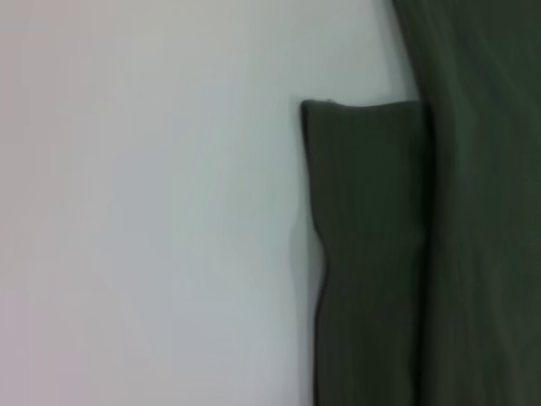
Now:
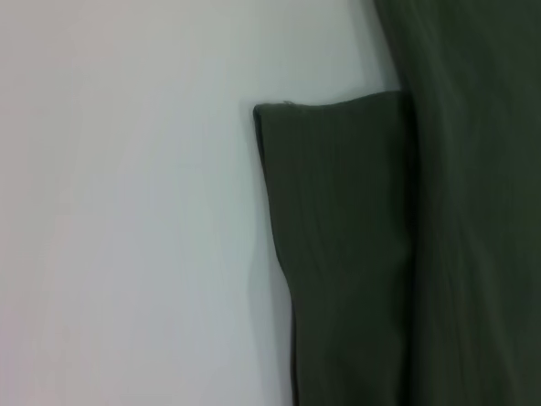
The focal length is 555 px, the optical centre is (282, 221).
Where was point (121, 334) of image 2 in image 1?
[190, 278]
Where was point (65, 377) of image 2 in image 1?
[145, 307]
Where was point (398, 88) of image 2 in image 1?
[418, 99]
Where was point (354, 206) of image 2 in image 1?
[379, 194]
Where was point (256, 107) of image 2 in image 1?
[303, 102]
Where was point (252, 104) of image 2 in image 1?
[300, 99]
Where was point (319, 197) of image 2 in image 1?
[351, 183]
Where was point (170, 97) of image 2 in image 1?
[234, 87]
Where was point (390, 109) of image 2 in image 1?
[413, 115]
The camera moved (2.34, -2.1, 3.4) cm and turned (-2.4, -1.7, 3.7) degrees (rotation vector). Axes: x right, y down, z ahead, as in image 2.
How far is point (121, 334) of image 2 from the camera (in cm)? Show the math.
Match in image 1: (190, 278)
Lens distortion: small
Corrected for the turn = (190, 278) rotated by (2.4, 1.7, -3.7) degrees = (210, 260)
Shift in x = 210 - 121 = 89 px
Pixels from centre = 210 - 282 = -72 px
Depth = (focal length × move right - pixels from centre × move ahead) / shift = (555 × 2.34 - (-72) × 3.4) / 89 = (1298.7 - (-244.8)) / 89 = 1543.5 / 89 = 17.3 cm
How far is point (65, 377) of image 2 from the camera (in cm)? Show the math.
Match in image 1: (145, 307)
Lens distortion: small
Corrected for the turn = (145, 307) rotated by (2.4, 1.7, -3.7) degrees = (168, 291)
Shift in x = 168 - 65 = 103 px
Pixels from centre = 168 - 282 = -114 px
Depth = (focal length × move right - pixels from centre × move ahead) / shift = (555 × 2.34 - (-114) × 3.4) / 103 = (1298.7 - (-387.6)) / 103 = 1686.3 / 103 = 16.4 cm
